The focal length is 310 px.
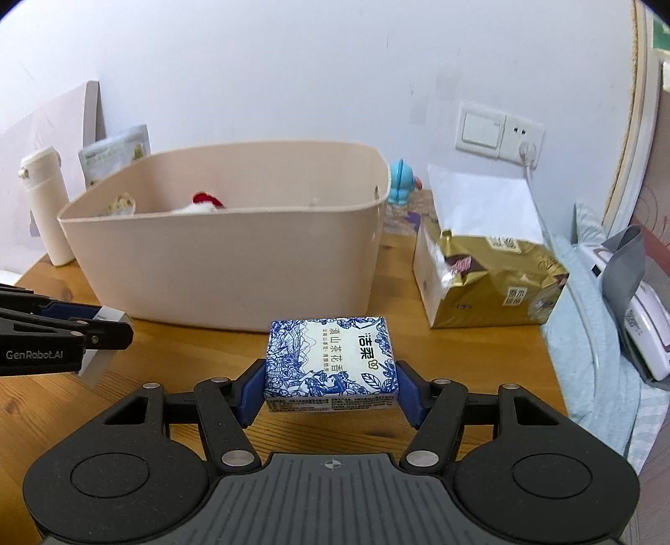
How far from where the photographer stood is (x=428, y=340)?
0.831 ft

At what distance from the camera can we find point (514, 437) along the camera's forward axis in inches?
2.30

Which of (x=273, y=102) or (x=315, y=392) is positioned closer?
(x=315, y=392)

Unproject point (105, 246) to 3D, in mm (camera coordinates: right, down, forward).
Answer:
(-171, -37, 189)

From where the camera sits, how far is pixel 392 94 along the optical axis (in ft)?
1.457

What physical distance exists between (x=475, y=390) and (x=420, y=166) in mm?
434

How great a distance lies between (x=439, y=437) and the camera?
64mm

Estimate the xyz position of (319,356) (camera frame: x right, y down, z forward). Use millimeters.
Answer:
(-5, 26, 130)

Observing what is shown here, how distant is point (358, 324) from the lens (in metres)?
0.141

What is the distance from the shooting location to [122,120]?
0.509 metres

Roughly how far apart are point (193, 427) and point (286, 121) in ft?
1.682

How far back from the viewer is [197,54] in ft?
1.380

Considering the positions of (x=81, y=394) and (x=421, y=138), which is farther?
(x=421, y=138)

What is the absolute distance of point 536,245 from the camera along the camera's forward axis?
25.2cm

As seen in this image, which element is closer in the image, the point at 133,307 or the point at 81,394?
the point at 81,394

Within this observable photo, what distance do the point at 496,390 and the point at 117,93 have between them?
84.1cm

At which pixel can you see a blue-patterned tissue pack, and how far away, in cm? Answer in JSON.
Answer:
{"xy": [331, 362], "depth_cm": 12.8}

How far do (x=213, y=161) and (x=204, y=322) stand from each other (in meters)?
0.211

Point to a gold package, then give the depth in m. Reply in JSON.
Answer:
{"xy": [490, 281], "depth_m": 0.226}
